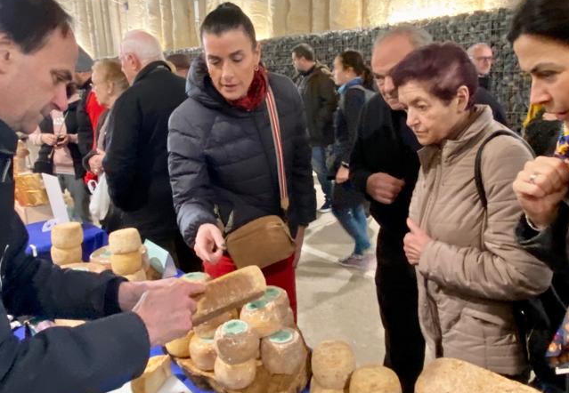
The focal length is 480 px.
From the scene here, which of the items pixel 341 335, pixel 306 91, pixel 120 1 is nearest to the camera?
pixel 341 335

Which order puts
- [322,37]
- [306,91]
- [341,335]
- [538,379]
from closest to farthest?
[538,379] < [341,335] < [306,91] < [322,37]

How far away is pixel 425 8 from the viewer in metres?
5.39

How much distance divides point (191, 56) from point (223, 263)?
745 cm

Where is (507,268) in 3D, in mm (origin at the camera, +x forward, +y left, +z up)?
(1323, -611, -197)

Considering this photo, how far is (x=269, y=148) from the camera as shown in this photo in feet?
6.74

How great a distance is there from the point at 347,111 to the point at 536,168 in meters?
3.12

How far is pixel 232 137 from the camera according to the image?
199 cm

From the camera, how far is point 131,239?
1701 millimetres

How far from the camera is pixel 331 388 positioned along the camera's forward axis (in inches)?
41.6

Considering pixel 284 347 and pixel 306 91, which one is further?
pixel 306 91

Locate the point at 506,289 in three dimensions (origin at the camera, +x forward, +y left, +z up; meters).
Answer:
(1.34, -0.62, -0.26)

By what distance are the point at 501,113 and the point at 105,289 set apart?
5.54ft

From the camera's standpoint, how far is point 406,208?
6.64 feet

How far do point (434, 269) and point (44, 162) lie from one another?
3.39m

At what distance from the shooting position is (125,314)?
2.93ft

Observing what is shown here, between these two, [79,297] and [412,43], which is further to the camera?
[412,43]

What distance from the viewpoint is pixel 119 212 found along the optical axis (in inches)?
109

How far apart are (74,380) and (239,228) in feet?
3.55

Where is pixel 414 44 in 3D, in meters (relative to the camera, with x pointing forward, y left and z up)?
(2.05, -0.55, 0.64)

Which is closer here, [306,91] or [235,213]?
[235,213]

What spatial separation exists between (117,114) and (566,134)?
2.02m

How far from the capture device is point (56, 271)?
1.31m
